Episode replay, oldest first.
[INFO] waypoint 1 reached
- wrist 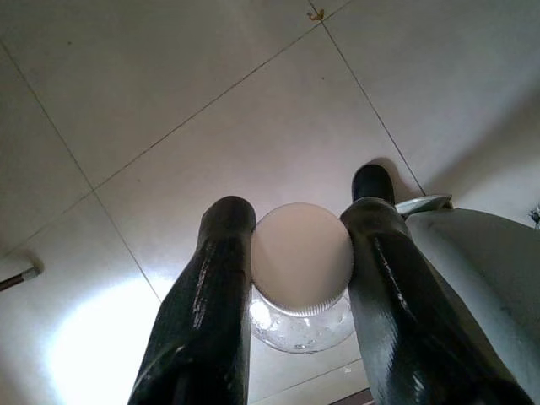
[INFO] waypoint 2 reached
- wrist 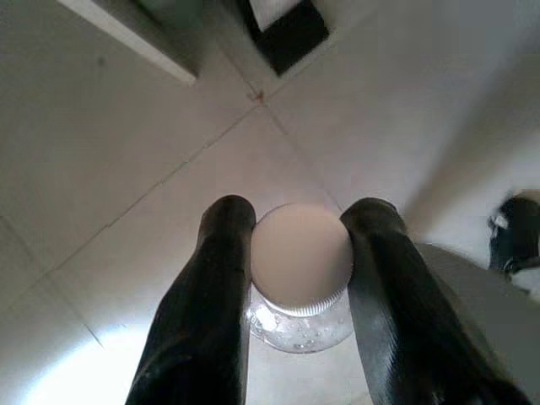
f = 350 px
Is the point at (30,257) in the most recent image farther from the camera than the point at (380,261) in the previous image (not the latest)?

Yes.

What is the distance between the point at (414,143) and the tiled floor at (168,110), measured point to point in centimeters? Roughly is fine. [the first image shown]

46 cm.

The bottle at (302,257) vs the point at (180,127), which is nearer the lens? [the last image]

The bottle at (302,257).

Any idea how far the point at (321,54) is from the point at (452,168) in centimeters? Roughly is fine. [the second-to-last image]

30 cm.

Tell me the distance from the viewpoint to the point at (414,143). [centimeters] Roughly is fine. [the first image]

59 cm.

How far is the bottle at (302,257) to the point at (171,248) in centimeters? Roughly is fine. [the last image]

61 cm.

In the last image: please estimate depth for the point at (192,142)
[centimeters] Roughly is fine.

62 cm.

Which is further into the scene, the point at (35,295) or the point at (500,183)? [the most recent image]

The point at (35,295).

